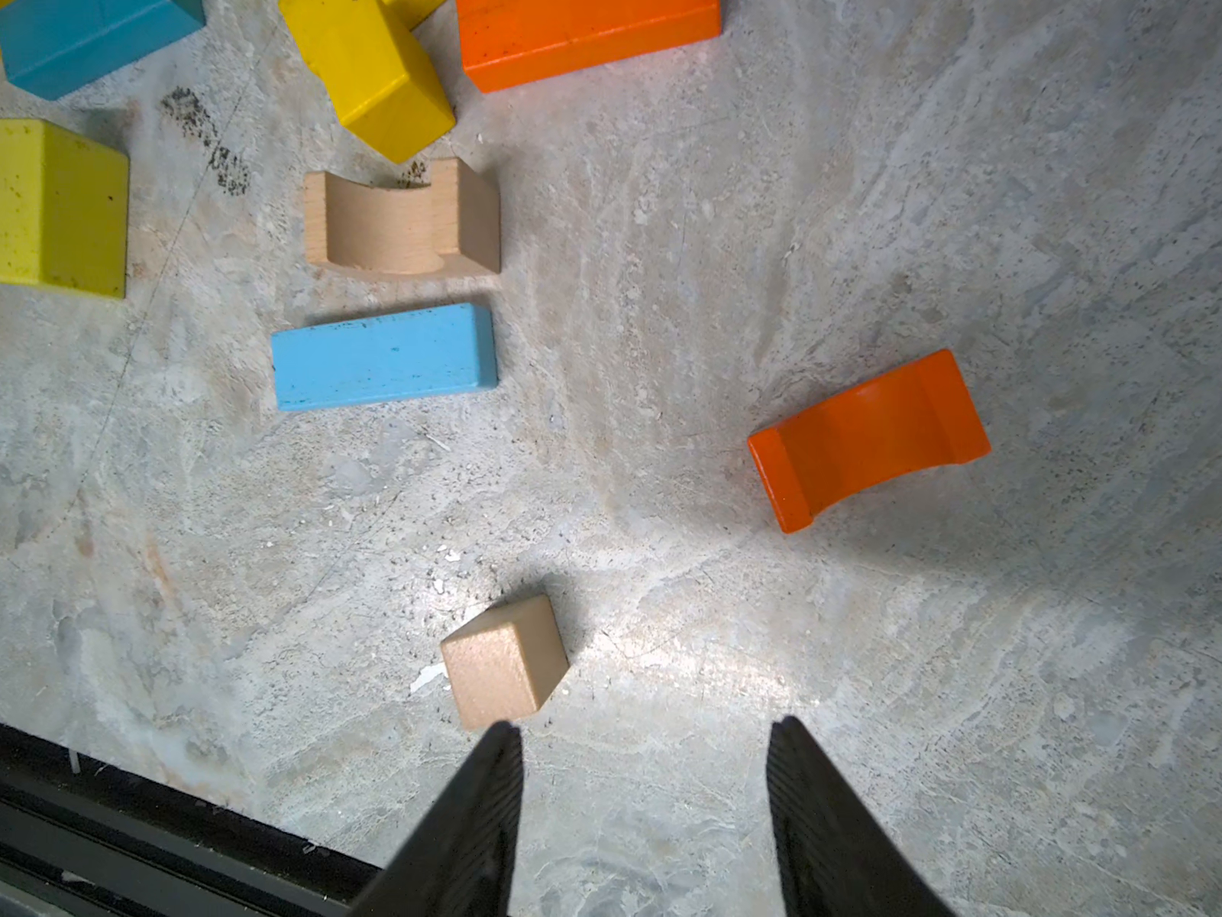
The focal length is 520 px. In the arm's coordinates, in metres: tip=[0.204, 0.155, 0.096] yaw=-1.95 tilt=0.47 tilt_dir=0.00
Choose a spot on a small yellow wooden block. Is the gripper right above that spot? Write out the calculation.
Small yellow wooden block: at (57, 179)
Spot straight below the gripper: (678, 597)
Error right in the image ≈ -0.244 m
Error up in the image ≈ 0.147 m
Image right, in the arm's axes = (cos(yaw), sin(yaw)) = (cos(-1.95), sin(-1.95)) = (-0.370, -0.929)
Image up, in the arm's axes = (-sin(yaw), cos(yaw)) = (0.929, -0.370)
Move = error right * image right + error up * image up = -0.244 * (-0.370, -0.929) + 0.147 * (0.929, -0.370) = (0.227, 0.172) m
New position = tip + move = (0.204, 0.155) + (0.227, 0.172) = (0.431, 0.327) m
Distance to move = sqrt(0.227^2 + 0.172^2) = 0.285 m
Lined up (within 0.02 m)? 0.285 >= 0.02, so no
